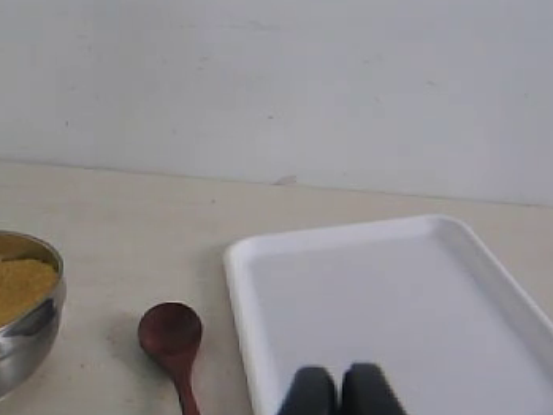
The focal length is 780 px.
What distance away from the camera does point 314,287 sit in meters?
0.57

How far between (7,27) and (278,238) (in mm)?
340

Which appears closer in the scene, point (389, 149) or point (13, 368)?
point (13, 368)

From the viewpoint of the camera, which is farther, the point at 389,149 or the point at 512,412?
the point at 389,149

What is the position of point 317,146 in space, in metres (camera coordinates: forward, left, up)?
(0.717, -0.038, 0.056)

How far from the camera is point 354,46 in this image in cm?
66.1

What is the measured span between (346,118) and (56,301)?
0.33 metres

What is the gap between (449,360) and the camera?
484 mm

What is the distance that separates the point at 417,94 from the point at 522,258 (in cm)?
16.9

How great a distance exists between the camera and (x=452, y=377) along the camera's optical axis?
1.540 ft

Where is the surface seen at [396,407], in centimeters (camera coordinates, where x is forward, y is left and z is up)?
(9.8, -1.5, -2.5)

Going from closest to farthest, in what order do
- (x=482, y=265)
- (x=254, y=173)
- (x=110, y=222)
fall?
(x=482, y=265) → (x=110, y=222) → (x=254, y=173)

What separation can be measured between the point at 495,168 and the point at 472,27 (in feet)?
0.42

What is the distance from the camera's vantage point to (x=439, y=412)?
440 millimetres

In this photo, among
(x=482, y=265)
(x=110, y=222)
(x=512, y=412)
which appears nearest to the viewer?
(x=512, y=412)

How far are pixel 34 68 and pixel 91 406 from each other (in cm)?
40.9

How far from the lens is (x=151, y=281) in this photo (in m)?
0.59

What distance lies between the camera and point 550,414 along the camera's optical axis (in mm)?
435

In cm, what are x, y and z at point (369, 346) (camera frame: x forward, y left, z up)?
(50.2, -6.0, -9.0)

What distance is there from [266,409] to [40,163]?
0.47 m

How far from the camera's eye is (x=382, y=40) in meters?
0.65

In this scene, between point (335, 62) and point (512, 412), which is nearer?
point (512, 412)

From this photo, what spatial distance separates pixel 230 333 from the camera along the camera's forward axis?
524 millimetres
